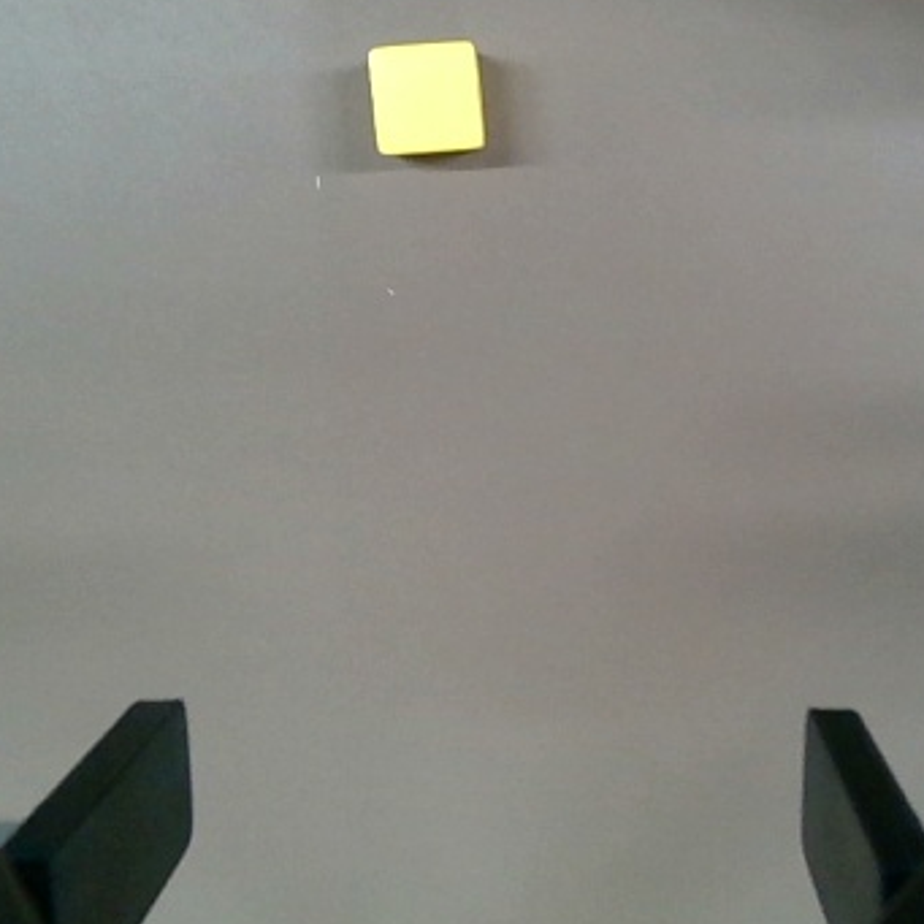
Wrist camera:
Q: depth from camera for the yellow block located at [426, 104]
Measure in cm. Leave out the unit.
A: 48.7
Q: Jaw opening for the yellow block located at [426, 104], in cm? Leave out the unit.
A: 4.9
